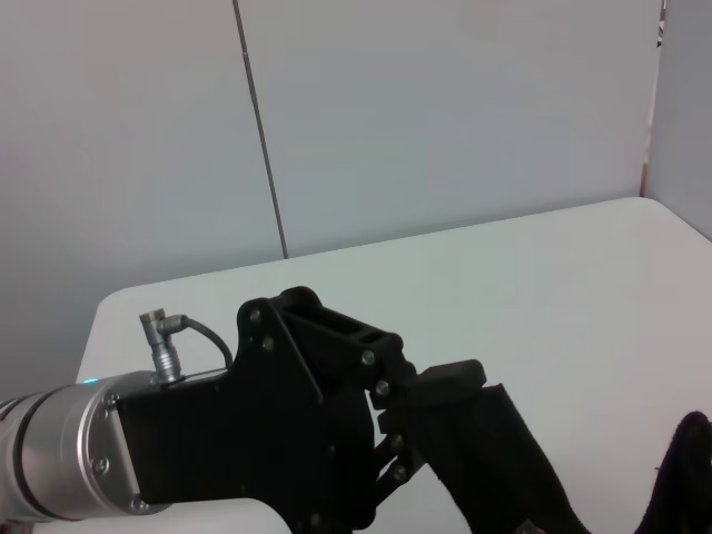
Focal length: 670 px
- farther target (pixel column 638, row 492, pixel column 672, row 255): pixel column 672, row 255
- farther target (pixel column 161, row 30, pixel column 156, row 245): pixel column 156, row 245
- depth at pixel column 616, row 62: 653 mm
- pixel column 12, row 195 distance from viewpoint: 634 mm
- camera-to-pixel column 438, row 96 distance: 641 mm
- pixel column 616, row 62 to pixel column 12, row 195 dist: 584 mm
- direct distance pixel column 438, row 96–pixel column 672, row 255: 261 mm
